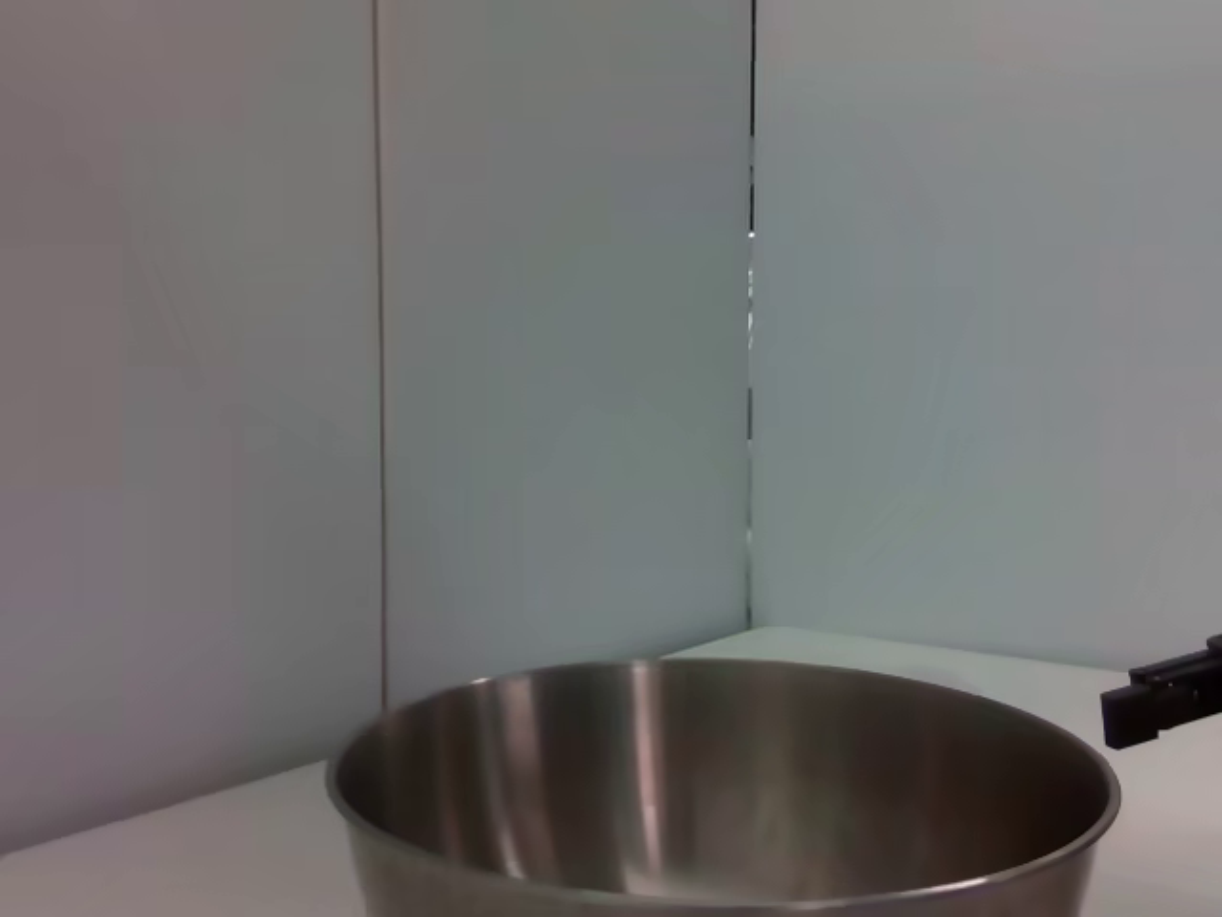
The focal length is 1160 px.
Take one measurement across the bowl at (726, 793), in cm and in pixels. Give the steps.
True span ≈ 21.1 cm
Opposite edges: (327, 787), (1119, 787)
Span in the image = 1119 - 327 = 792 px
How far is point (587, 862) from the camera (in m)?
0.41
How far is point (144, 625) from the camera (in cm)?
55.5
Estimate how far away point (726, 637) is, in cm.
92.4
